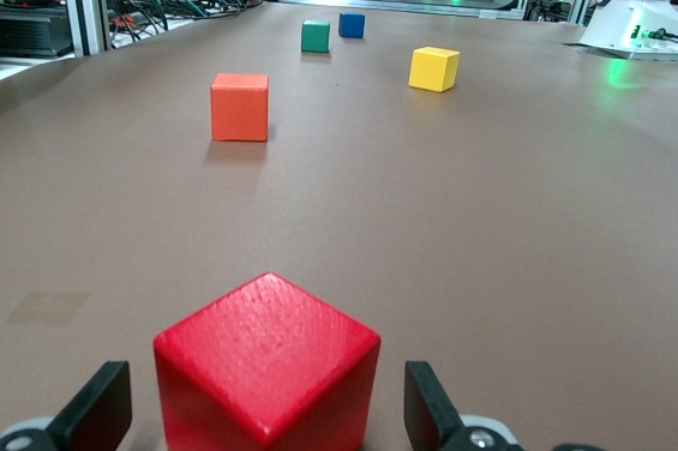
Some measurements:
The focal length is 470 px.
If objects were handed over in order from the top of the image to the bottom, which of the orange cube near x=240, y=104 or the red block near x=267, y=384 would be handed over first?
Options: the orange cube | the red block
Answer:
the orange cube
If the robot collected items in top-down order as shown in the photo, which of the red block near x=267, y=384 or the orange cube near x=240, y=104 would be collected earlier?
Options: the red block | the orange cube
Answer:
the orange cube
